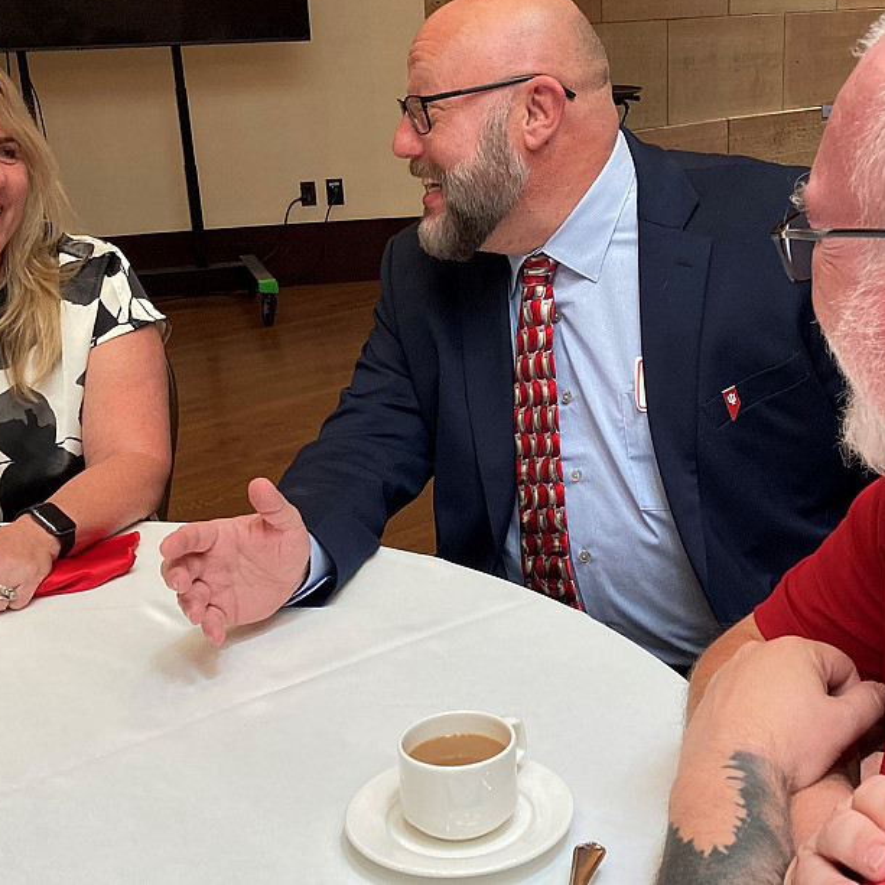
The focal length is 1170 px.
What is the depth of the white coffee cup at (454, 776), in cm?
92.7
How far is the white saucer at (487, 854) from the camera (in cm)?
94.3
